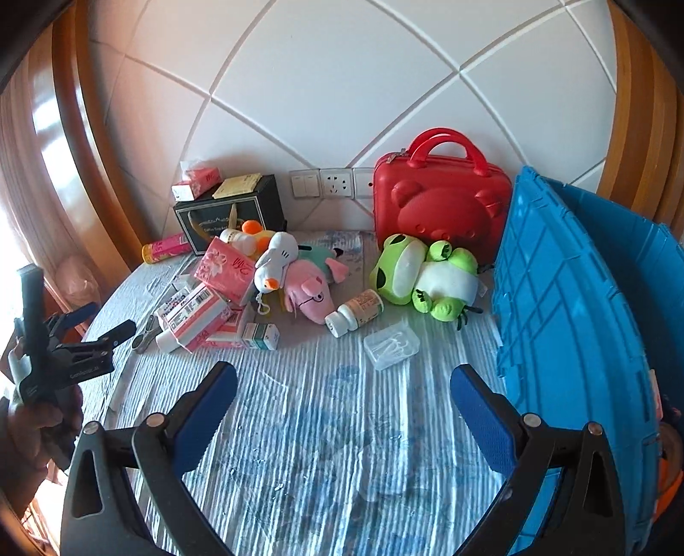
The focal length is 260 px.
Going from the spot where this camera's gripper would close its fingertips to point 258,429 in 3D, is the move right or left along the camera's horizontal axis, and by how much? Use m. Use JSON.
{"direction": "left", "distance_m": 0.136}

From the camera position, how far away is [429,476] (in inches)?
11.68

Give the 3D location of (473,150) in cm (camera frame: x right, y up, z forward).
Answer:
(25.1, 26.5, 40.1)

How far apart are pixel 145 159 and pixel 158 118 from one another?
0.17 meters

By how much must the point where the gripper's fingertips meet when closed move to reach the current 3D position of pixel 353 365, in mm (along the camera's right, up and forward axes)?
(20, -94, 313)

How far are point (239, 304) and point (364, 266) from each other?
0.967ft

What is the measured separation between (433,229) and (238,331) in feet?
1.39

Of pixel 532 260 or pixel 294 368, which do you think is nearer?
pixel 532 260

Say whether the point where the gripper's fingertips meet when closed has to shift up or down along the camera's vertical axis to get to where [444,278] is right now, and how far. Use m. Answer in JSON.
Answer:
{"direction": "up", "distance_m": 0.058}

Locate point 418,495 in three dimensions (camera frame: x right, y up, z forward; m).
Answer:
(0.110, -0.292, 0.279)

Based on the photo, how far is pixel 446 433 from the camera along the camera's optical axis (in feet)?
1.11

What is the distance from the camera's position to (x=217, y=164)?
625mm

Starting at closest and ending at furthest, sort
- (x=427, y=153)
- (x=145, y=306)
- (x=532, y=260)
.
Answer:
(x=532, y=260), (x=427, y=153), (x=145, y=306)

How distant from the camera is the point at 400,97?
451mm

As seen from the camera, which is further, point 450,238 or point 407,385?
point 450,238

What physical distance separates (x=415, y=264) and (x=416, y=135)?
1.031ft

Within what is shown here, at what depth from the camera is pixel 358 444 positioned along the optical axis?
1.139ft

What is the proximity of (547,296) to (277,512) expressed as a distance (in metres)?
0.45

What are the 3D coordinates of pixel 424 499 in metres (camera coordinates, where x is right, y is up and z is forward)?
(0.119, -0.298, 0.273)

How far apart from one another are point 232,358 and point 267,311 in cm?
11.8

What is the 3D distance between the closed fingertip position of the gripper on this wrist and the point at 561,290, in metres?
0.22

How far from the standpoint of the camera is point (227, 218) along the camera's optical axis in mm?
605

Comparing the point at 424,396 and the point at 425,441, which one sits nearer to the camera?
the point at 425,441

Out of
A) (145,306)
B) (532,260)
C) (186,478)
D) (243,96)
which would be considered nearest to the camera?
(532,260)

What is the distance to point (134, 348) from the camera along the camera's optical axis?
47.2cm

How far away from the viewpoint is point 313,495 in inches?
11.58

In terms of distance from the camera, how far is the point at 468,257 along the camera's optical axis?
44.0 centimetres
